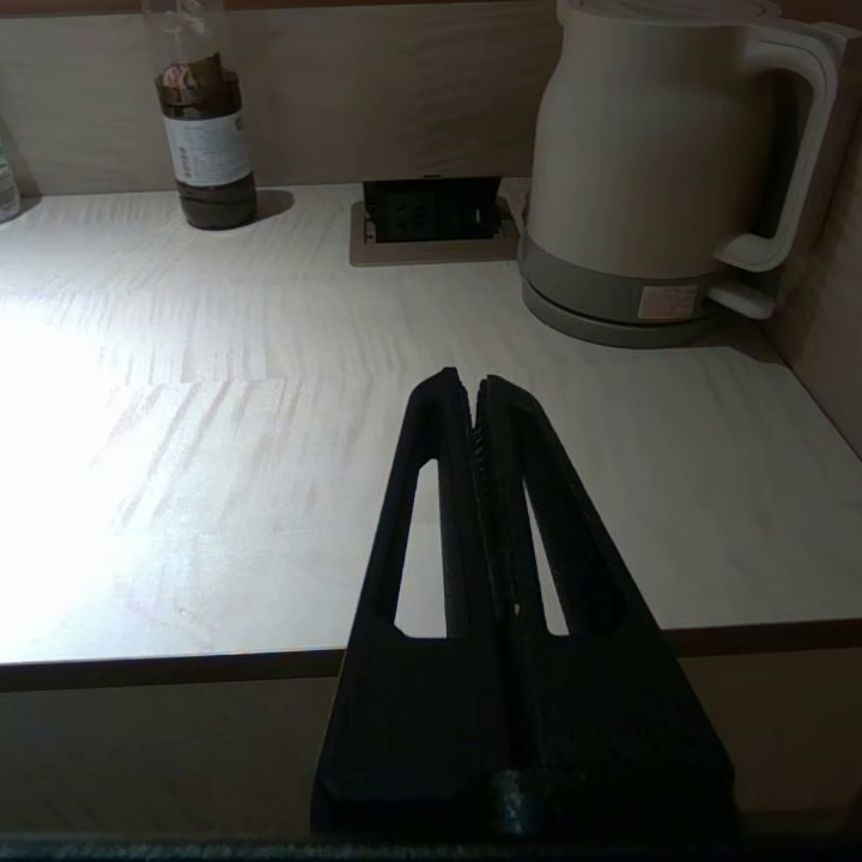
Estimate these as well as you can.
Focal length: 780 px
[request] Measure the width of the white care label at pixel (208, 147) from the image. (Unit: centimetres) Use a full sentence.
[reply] The estimated width of the white care label at pixel (208, 147) is 6.0cm.
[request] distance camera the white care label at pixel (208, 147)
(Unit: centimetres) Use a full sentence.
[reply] The scene depth at the white care label at pixel (208, 147) is 61.1cm.
